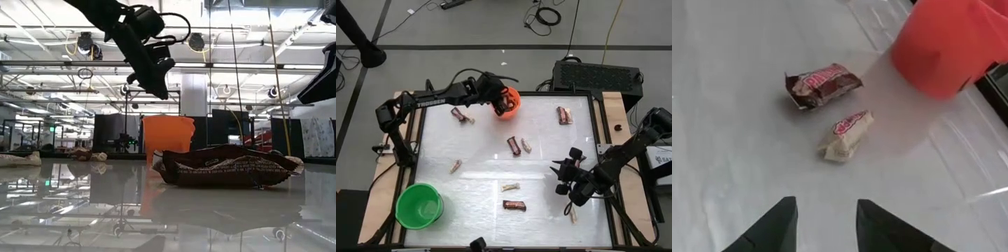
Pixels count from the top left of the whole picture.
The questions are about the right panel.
Estimate how far from the lens the brown-red candy at (822, 85) is.
Answer: 273 mm
To point my fingers straight at the brown-red candy at (822, 85), up or down in my image?
Answer: up
